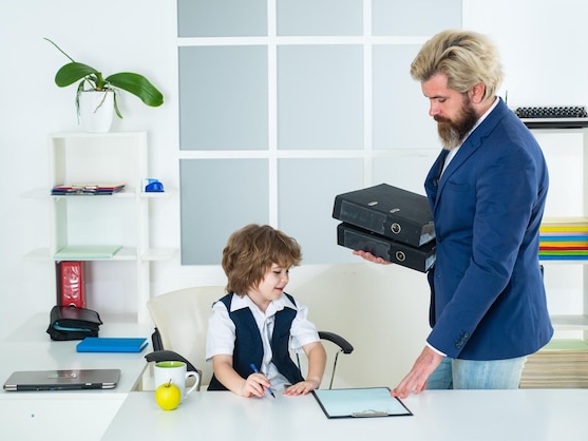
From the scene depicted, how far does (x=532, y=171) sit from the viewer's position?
227 centimetres

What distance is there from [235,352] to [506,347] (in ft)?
3.06

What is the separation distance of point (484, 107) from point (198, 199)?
1.94 metres

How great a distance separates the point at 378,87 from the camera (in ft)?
13.3

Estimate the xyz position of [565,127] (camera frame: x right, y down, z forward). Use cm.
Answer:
(117, -40, 377)

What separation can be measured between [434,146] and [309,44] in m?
0.74

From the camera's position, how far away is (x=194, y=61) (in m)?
4.02

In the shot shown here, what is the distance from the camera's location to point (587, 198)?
3.94 metres

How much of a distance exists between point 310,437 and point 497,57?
111 centimetres

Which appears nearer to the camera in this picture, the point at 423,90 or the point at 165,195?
the point at 423,90

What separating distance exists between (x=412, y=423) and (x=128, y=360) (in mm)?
1346

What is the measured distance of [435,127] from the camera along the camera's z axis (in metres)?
4.05

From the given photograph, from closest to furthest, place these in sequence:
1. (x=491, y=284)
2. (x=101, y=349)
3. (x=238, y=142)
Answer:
(x=491, y=284) < (x=101, y=349) < (x=238, y=142)

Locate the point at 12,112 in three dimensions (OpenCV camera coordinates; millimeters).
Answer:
(-1287, -494, 4045)

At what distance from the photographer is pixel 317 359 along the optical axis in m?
2.90

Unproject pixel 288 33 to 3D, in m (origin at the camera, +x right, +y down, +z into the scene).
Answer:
(-0.02, -0.85, 4.02)

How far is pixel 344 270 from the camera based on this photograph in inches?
162

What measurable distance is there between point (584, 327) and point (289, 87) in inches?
67.3

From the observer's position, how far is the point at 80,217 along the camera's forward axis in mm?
4091

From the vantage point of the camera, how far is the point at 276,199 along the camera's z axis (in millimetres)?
4068

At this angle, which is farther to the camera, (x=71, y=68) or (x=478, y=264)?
(x=71, y=68)

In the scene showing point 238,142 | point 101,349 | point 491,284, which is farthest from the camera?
point 238,142
